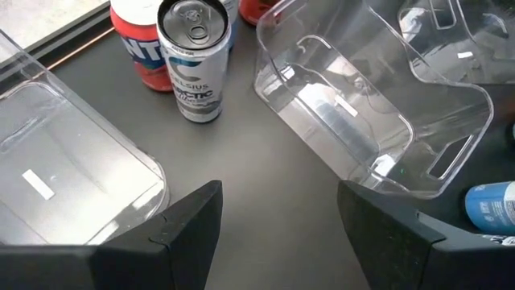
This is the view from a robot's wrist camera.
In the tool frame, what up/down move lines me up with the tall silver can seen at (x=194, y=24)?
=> 0.076 metres up
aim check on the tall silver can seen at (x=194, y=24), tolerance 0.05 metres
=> no
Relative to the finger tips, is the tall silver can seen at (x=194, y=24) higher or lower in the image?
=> higher
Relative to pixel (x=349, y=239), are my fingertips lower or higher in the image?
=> higher
